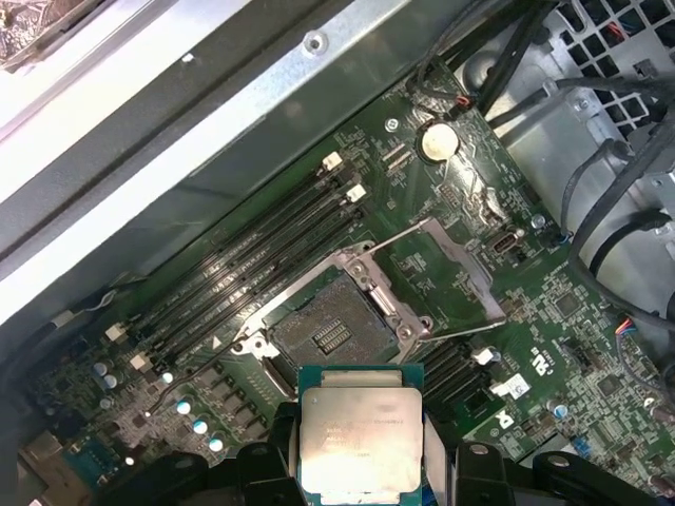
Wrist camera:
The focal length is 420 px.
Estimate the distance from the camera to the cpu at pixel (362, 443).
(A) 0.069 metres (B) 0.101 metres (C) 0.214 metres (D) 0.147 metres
(D) 0.147 metres
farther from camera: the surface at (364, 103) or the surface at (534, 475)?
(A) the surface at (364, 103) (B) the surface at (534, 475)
(A) the surface at (364, 103)
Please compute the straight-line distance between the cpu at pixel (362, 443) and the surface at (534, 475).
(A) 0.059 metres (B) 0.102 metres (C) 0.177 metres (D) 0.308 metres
(A) 0.059 metres
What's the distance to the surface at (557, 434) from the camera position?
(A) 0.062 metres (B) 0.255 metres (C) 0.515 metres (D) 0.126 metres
(B) 0.255 metres
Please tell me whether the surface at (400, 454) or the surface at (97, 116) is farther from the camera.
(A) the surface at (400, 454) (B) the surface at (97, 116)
(B) the surface at (97, 116)
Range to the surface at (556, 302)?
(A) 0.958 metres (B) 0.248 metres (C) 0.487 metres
(B) 0.248 metres
